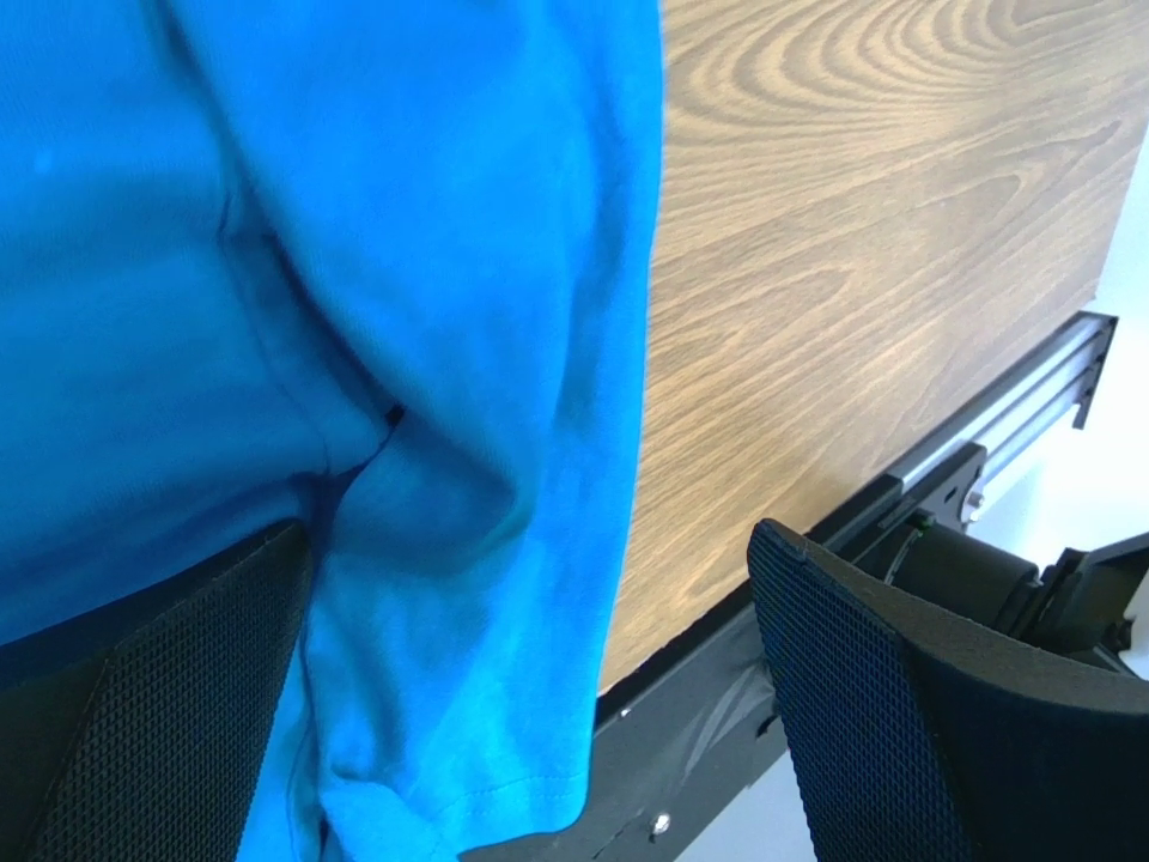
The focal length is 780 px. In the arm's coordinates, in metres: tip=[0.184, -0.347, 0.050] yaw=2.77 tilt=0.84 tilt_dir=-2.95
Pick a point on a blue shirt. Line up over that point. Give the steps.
Blue shirt: pixel (194, 229)
Going straight down, the gripper lands at: (493, 519)
Offset right in the image ~ -0.038 m
Offset up in the image ~ 0.059 m
Image right, in the arm's axes = (cos(yaw), sin(yaw)) = (cos(2.77), sin(2.77)) = (-0.932, 0.363)
Image up, in the arm's axes = (-sin(yaw), cos(yaw)) = (-0.363, -0.932)
Move = offset right * image right + offset up * image up = -0.038 * (-0.932, 0.363) + 0.059 * (-0.363, -0.932) = (0.014, -0.069) m
Target = tip + move = (0.184, -0.347) + (0.014, -0.069) = (0.198, -0.416) m
Distance to move = sqrt(0.014**2 + (-0.069)**2) = 0.070 m
Lined up to begin with (within 0.02 m)? 0.070 >= 0.02, so no
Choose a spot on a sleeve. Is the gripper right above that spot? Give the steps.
Sleeve: pixel (443, 123)
Going straight down, the gripper lands at: (493, 519)
Offset right in the image ~ 0.002 m
Offset up in the image ~ 0.073 m
Image right, in the arm's axes = (cos(yaw), sin(yaw)) = (cos(2.77), sin(2.77)) = (-0.932, 0.363)
Image up, in the arm's axes = (-sin(yaw), cos(yaw)) = (-0.363, -0.932)
Move = offset right * image right + offset up * image up = 0.002 * (-0.932, 0.363) + 0.073 * (-0.363, -0.932) = (-0.028, -0.067) m
Target = tip + move = (0.184, -0.347) + (-0.028, -0.067) = (0.156, -0.414) m
Distance to move = sqrt((-0.028)**2 + (-0.067)**2) = 0.073 m
Lined up (within 0.02 m)? 0.073 >= 0.02, so no
